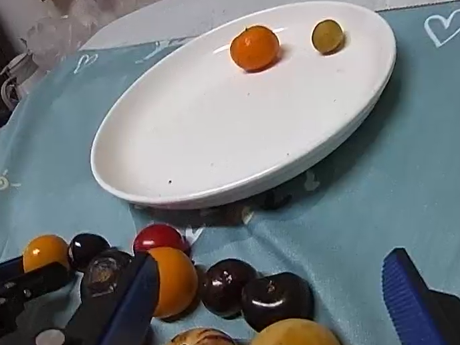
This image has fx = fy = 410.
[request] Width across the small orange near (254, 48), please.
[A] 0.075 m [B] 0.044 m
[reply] [B] 0.044 m
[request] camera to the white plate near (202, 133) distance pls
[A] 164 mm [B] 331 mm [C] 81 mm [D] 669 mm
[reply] [B] 331 mm
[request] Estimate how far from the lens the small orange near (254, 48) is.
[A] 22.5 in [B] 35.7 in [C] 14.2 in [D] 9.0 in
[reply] [C] 14.2 in
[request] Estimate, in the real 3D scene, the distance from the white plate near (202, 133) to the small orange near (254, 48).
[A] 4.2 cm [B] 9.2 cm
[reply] [B] 9.2 cm
